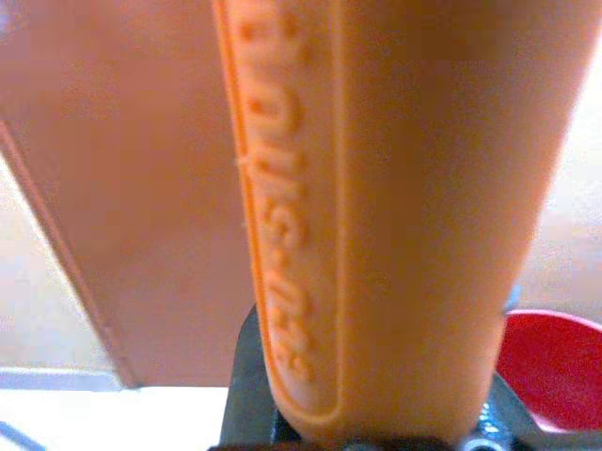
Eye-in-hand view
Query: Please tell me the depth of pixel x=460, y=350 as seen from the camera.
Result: Around 2.3 inches
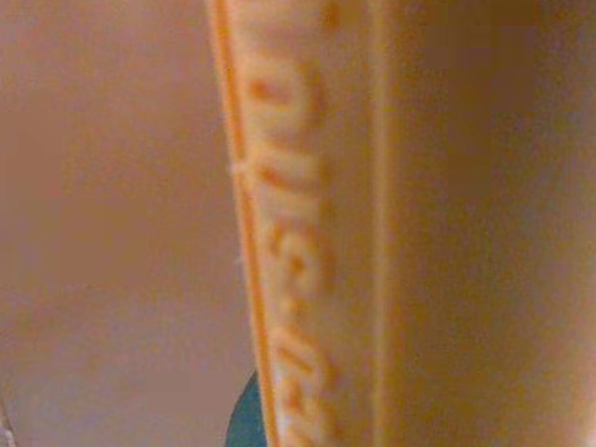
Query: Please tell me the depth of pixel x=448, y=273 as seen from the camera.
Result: Around 2.0 inches
